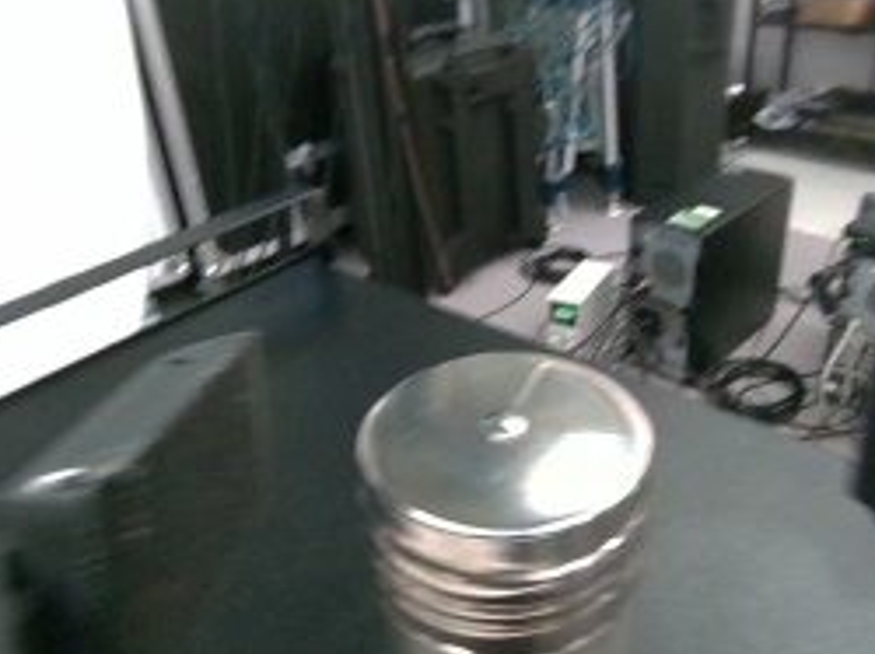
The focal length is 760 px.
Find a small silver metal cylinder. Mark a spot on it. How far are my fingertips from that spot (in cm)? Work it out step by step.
Where the fingertips would meet: pixel (549, 374), depth ~ 11.2 cm
Small silver metal cylinder: pixel (509, 442), depth ~ 10.5 cm
Ahead = object depth - fingertip depth = 10.5 - 11.2 = -0.7 cm
Right of the fingertips ~ -0.6 cm
Down from the fingertips ~ 0.9 cm
Straight-line distance = sqrt(ahead**2 + right**2 + down**2) = sqrt((-0.7)**2 + (-0.6)**2 + 0.9**2) = 1.3 cm
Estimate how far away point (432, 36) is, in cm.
194.5
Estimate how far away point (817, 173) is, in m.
2.625
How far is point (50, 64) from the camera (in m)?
1.472
